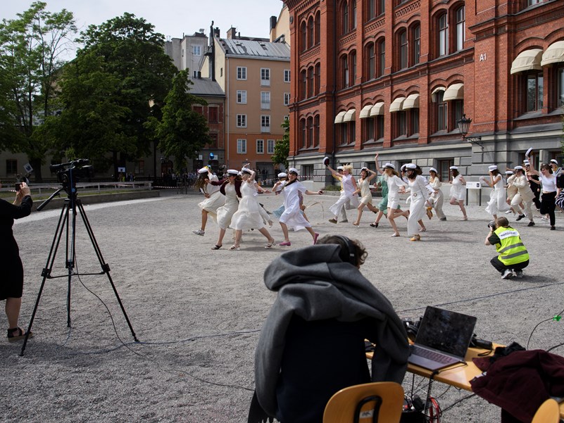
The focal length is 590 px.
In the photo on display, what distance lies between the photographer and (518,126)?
2714 centimetres

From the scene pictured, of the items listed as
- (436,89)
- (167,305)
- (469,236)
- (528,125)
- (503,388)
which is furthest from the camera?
(436,89)

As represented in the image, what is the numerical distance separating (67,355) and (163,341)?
0.99 metres

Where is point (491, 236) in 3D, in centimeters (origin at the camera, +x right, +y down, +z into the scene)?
(357, 42, 1010)

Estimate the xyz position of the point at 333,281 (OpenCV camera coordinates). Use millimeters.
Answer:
(258, 355, 2967)

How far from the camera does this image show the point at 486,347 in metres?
3.74

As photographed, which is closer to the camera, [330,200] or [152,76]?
[330,200]

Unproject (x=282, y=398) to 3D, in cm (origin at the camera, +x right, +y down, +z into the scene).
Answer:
(0, 98, 307)

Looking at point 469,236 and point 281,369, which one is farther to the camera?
point 469,236

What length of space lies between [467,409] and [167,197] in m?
37.2

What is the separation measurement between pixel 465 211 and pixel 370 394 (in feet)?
67.6

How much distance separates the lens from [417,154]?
35152 millimetres

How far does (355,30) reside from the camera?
138 feet

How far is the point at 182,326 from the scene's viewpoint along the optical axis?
6.88 metres

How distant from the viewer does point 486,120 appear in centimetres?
2828

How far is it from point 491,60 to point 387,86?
11.0 m

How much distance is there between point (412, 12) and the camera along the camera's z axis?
3577 cm

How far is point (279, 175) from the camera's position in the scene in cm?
1744

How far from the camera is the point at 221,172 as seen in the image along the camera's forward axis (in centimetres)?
6451

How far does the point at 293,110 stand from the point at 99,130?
17.0 metres

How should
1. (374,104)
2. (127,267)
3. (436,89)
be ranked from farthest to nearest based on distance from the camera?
(374,104) > (436,89) > (127,267)

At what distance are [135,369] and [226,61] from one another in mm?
70481

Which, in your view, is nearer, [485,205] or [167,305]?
[167,305]
